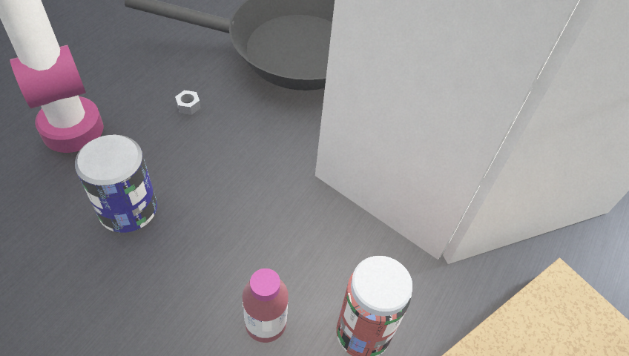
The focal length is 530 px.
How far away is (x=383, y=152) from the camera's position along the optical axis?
61.8 centimetres

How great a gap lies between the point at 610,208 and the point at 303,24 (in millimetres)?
569

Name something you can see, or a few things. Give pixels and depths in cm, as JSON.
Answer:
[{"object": "jar", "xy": [373, 305], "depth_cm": 49.2}, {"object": "pan", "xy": [269, 36], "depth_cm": 91.5}, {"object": "nut", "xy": [188, 106], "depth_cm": 78.7}, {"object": "bottle", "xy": [265, 305], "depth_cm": 53.7}]

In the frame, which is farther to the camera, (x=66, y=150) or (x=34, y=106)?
(x=66, y=150)

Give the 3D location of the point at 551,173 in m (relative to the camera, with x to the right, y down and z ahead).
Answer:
(0.252, -0.005, 0.566)

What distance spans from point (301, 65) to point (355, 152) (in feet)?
0.923

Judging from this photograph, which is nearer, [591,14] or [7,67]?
[591,14]

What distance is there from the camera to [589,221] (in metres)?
0.732

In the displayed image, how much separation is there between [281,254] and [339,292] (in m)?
0.087

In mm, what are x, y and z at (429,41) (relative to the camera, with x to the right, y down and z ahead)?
(103, -122, 477)

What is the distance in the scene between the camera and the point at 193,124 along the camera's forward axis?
78.9 cm

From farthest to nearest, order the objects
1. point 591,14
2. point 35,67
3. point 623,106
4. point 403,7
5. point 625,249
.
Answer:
point 625,249, point 35,67, point 623,106, point 403,7, point 591,14

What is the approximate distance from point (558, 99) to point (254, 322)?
36.5 cm

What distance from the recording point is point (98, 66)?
0.849 metres

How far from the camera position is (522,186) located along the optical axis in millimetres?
566

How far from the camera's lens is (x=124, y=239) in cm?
66.8

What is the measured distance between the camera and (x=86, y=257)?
25.57 inches

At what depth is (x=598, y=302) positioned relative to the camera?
2.018 feet
